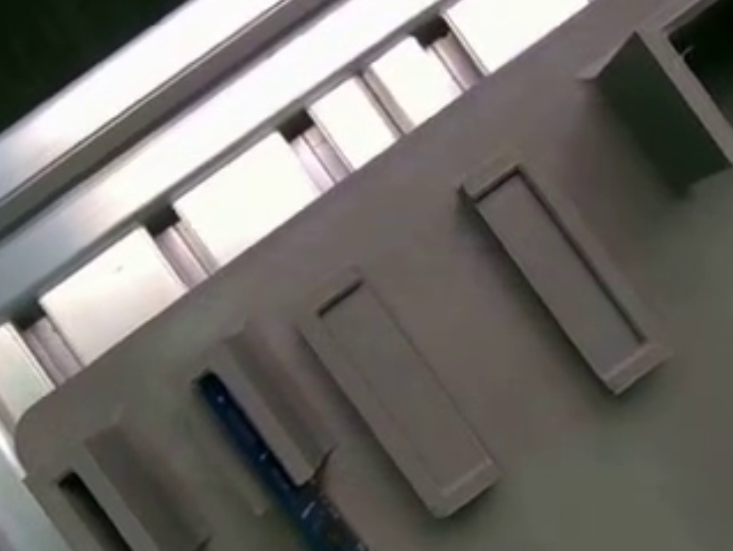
Prompt: How far from the camera would you say the spot at pixel [12, 116] is?
Response: 106.6 centimeters

Prompt: The spot at pixel [369, 266] — depth?
Response: 21.3 centimeters

Prompt: If I'm looking through this camera, how far away is the spot at pixel [427, 201]?
Response: 21.3 centimeters

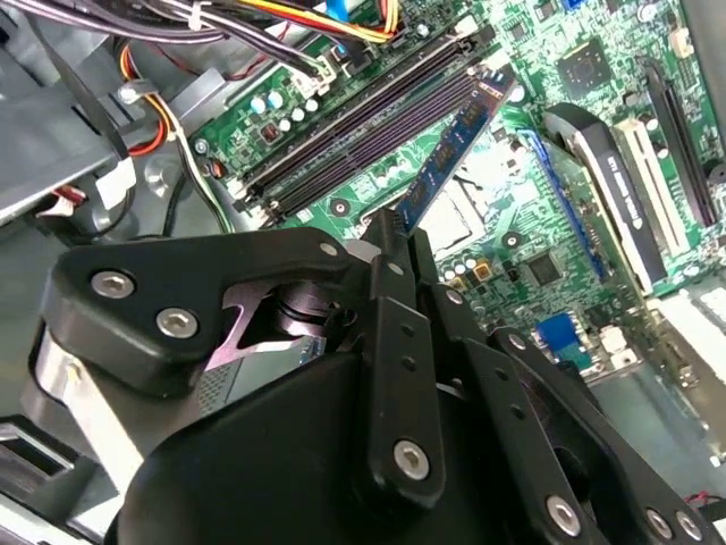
Prompt: How far from the camera would you say the spot at pixel [335, 70] is?
Response: 21.1 centimeters

Prompt: The spot at pixel [491, 401] — depth?
Response: 8.6 centimeters

Prompt: If I'm looking through this camera, how far away is the spot at pixel [382, 427]?
Response: 6.8 centimeters

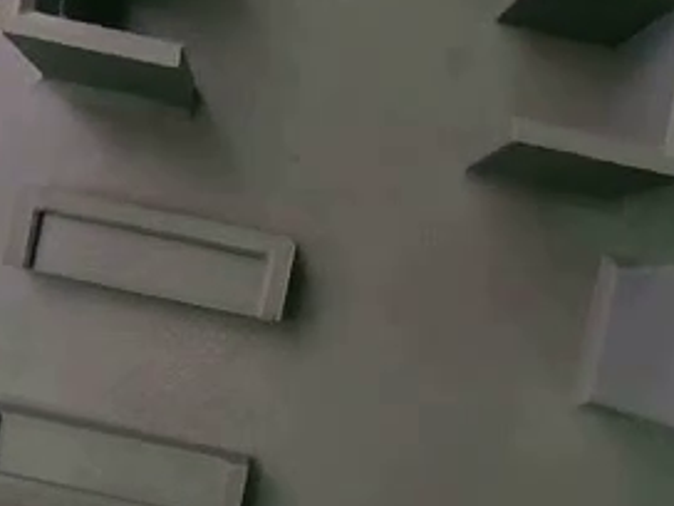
Prompt: How far from the camera would you say the spot at pixel [647, 1] is?
Response: 19.0 centimeters

Prompt: The spot at pixel [110, 405] — depth?
Response: 20.9 centimeters

Prompt: If I'm looking through this camera, how far away is the spot at pixel [263, 383]?
Response: 21.2 centimeters

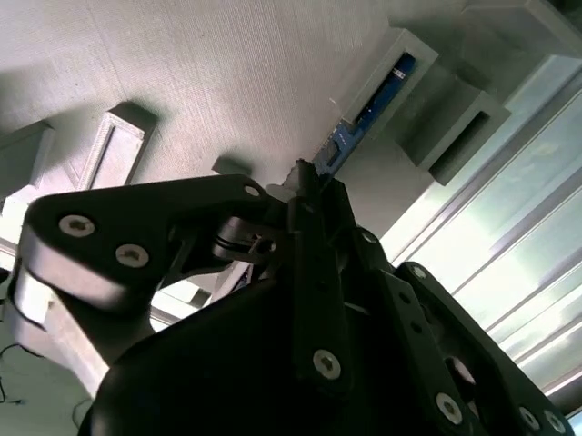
Prompt: How far from the camera would you say the spot at pixel [31, 183] is?
Response: 17.0 centimeters

Prompt: The spot at pixel [25, 208] — depth?
Response: 18.6 centimeters

Prompt: If I'm looking through this camera, how far away is the spot at pixel [407, 222]?
Response: 18.4 centimeters

